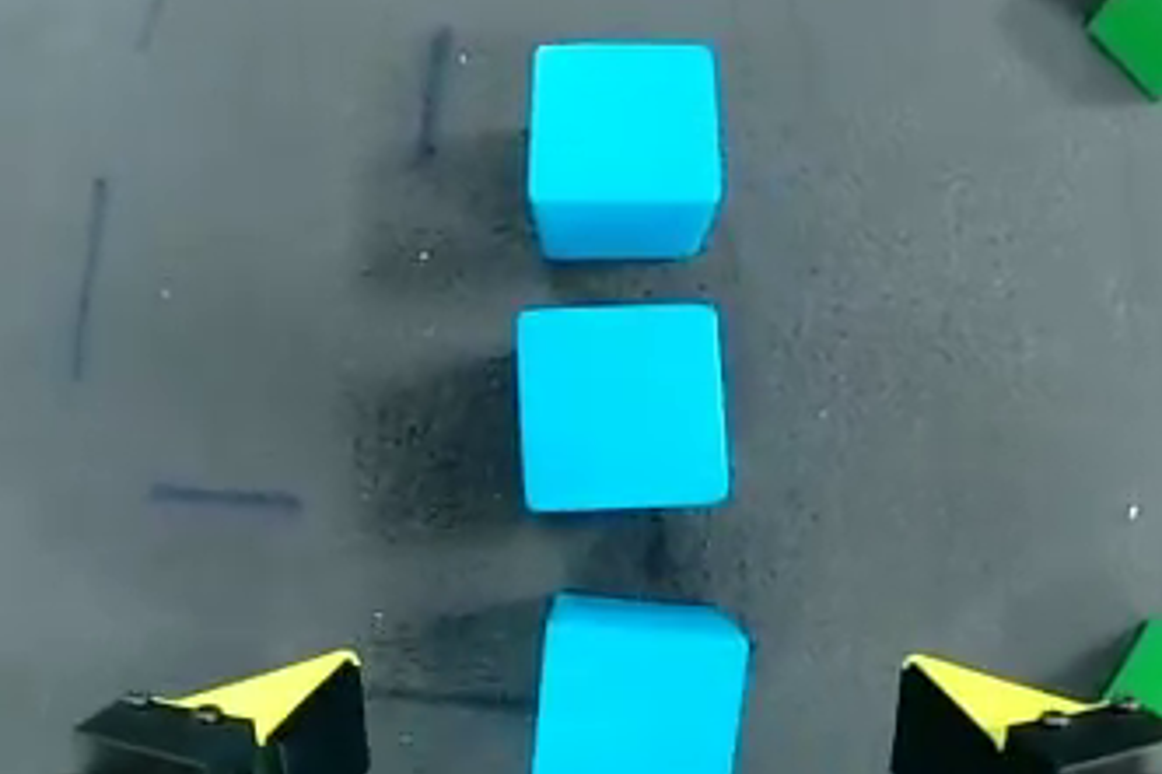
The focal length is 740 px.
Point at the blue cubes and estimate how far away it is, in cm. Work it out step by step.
Position in the image: (628, 408)
Endpoints: (518, 412), (724, 401)
Span in the image = √((724 − 518)² + (412 − 401)²) = 206 px
Actual span ≈ 3.0 cm
Depth = focal length × actual span / span in the image = 740 × 3.0 / 206 = 10.8 cm
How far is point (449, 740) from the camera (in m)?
0.128
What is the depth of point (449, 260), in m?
0.139
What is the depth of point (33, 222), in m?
0.136
